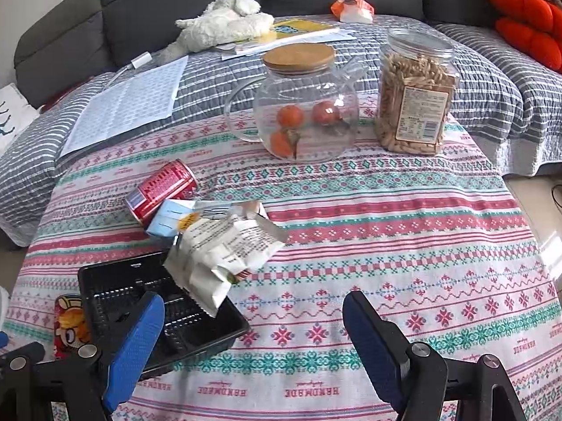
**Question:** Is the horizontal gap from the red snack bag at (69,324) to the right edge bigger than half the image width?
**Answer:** Yes.

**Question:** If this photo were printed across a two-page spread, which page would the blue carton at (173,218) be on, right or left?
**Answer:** Left.

